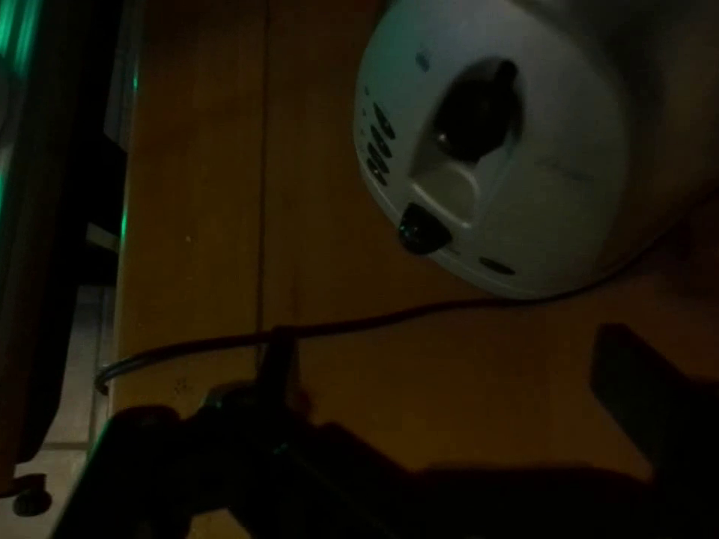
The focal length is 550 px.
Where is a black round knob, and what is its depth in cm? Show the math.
Position in the image: (423, 233)
Endpoints: (402, 218), (440, 248)
Size in the image = √((440 − 402)² + (248 − 218)²) = 48 px
Physical size ≈ 2.1 cm
Distance from the camera = focal length × physical size / size in the image = 550 × 2.1 / 48 = 24.1 cm
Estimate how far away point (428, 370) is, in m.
0.287
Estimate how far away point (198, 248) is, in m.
0.310
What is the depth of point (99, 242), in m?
0.643
